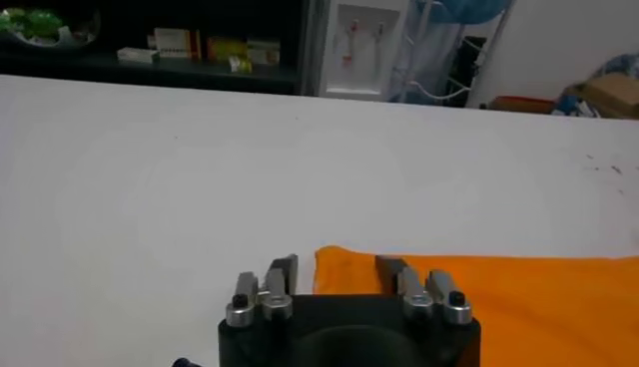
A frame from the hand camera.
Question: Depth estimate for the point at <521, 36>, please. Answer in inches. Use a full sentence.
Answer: From the lens, the point at <521, 36> is about 66.5 inches away.

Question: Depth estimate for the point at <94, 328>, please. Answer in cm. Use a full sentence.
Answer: The point at <94, 328> is at a depth of 18.0 centimeters.

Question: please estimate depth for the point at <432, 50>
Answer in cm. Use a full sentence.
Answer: From where the picture was taken, the point at <432, 50> is about 166.4 centimeters away.

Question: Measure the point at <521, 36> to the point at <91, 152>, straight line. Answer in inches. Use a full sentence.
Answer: A string stretched from the point at <521, 36> to the point at <91, 152> would measure 79.5 inches.

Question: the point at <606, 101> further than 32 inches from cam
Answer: yes

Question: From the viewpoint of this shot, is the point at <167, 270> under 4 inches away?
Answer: no

